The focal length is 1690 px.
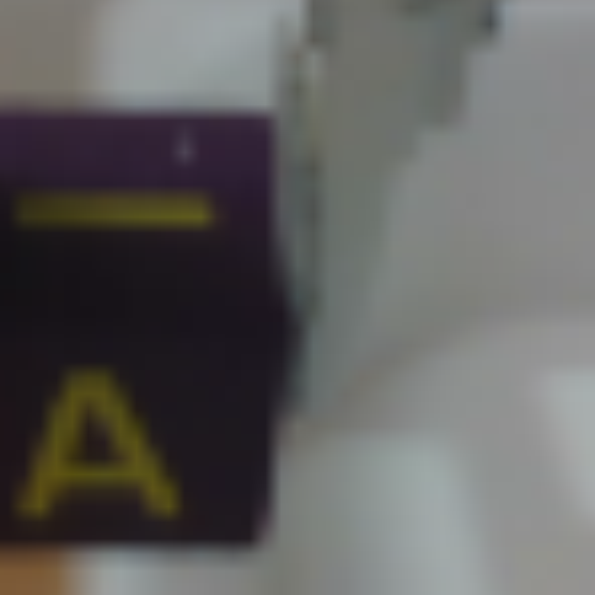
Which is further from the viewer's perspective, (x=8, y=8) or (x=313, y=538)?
(x=8, y=8)

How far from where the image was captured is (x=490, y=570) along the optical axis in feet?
1.201

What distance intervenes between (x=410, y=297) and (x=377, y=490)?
2.23 inches

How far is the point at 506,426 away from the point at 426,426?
0.061ft

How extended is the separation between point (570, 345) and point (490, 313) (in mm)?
21

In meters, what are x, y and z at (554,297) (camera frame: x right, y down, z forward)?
(0.064, 0.000, 0.427)

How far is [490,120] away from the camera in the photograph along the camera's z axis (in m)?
0.401

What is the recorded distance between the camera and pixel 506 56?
39.4 centimetres

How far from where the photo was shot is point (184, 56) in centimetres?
37.3

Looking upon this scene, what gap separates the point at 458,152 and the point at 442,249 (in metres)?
0.026

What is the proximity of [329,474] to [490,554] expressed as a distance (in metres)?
0.043

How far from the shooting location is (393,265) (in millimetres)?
415

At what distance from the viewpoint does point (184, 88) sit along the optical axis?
36.7 cm

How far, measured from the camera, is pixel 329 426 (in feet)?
1.324

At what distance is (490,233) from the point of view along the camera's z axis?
41.7 cm

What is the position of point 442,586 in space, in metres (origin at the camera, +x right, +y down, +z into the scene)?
(0.030, 0.062, 0.363)

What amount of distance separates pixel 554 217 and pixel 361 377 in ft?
0.200

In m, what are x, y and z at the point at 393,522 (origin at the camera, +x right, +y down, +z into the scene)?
(0.021, 0.050, 0.377)

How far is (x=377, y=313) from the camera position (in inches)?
16.47
